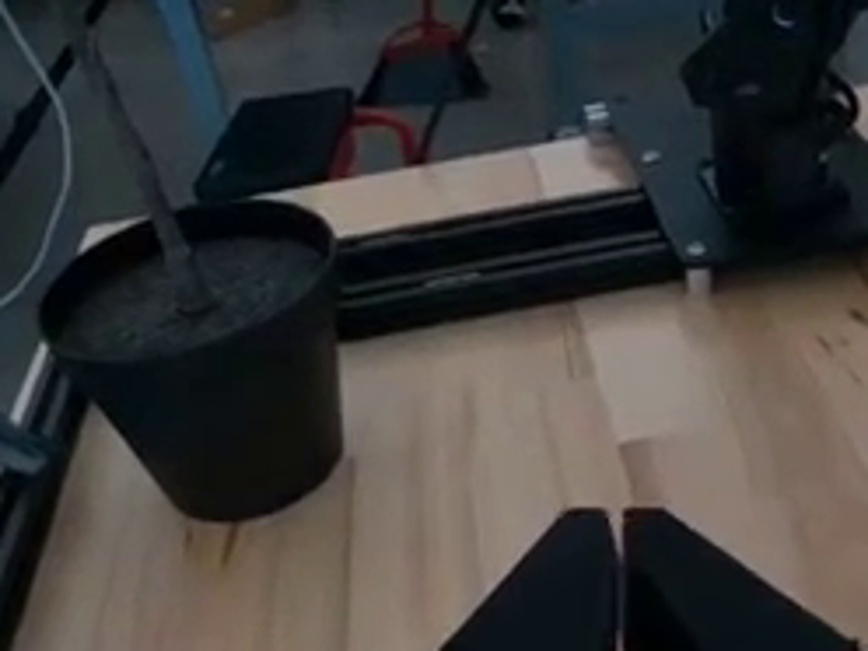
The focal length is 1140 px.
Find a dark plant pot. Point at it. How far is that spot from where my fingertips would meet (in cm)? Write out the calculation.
Where the fingertips would meet: at (637, 573), depth ≈ 11.0 cm
Dark plant pot: at (218, 404), depth ≈ 43.2 cm
Ahead = object depth - fingertip depth = 43.2 - 11.0 = 32.2 cm
Right of the fingertips ≈ -13.0 cm
Down from the fingertips ≈ -0.8 cm
Straight-line distance = sqrt(ahead^2 + right^2 + down^2) = sqrt(32.2^2 + (-13.0)^2 + (-0.8)^2) = 34.7 cm
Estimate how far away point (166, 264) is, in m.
0.48
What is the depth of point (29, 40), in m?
3.38
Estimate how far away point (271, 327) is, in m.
0.42
